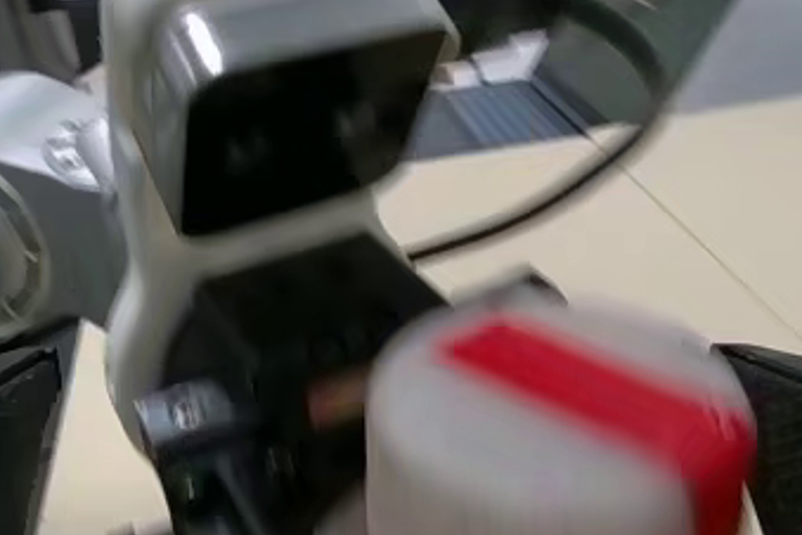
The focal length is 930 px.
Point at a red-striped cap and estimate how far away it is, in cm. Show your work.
Position in the image: (564, 453)
Endpoints: (369, 458), (740, 505)
Size in the image = √((740 − 369)² + (505 − 458)²) = 374 px
Real size ≈ 3.6 cm
Depth = focal length × real size / size in the image = 930 × 3.6 / 374 = 9.0 cm
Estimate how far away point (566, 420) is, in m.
0.092
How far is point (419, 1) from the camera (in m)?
0.130
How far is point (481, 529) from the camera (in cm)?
8.8
